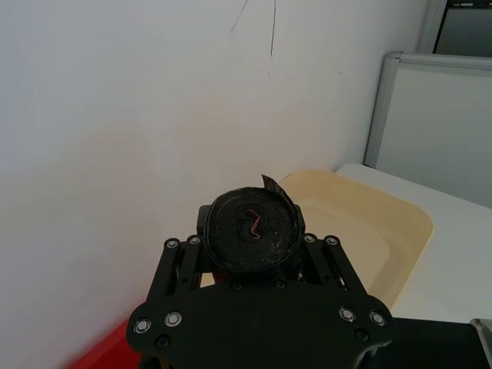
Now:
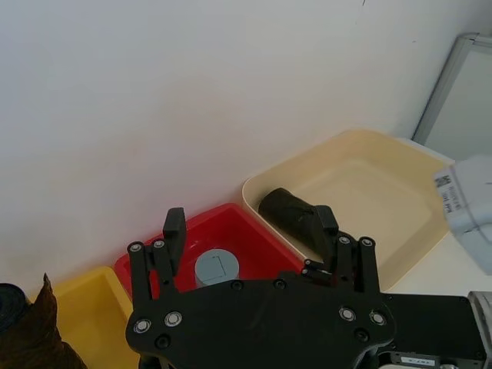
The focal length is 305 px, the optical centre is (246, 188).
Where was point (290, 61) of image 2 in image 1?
[200, 130]
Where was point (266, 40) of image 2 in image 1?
[162, 118]
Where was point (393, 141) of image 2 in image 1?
[337, 178]
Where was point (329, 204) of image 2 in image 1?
hidden
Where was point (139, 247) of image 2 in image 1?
on the gripper
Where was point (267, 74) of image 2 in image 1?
[174, 150]
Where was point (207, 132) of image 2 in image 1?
[116, 229]
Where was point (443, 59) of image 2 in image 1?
[375, 80]
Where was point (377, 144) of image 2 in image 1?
[323, 181]
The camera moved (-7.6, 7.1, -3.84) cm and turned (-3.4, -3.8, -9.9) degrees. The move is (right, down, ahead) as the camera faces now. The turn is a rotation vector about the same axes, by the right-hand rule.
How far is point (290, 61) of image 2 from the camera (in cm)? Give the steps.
In image 1: (200, 130)
Lens distortion: small
Without the rotation = (200, 130) rotated by (3.4, 3.8, 9.9) degrees = (232, 106)
Disparity in x = 232 - 290 = -58 px
Pixels from centre = 232 - 246 = -14 px
Depth = (focal length * move right - pixels from centre * move ahead) / disparity = (305 * (-7.6) - (-14) * (-3.84)) / (-58) = (-2318 - 53.76) / (-58) = -2371.76 / (-58) = 40.9 cm
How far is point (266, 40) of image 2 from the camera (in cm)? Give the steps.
In image 1: (162, 118)
Lens distortion: small
Without the rotation = (162, 118) rotated by (3.4, 3.8, 9.9) degrees = (197, 88)
Disparity in x = 197 - 266 = -69 px
Pixels from centre = 197 - 246 = -49 px
Depth = (focal length * move right - pixels from centre * move ahead) / disparity = (305 * (-7.6) - (-49) * (-3.84)) / (-69) = (-2318 - 188.16) / (-69) = -2506.16 / (-69) = 36.3 cm
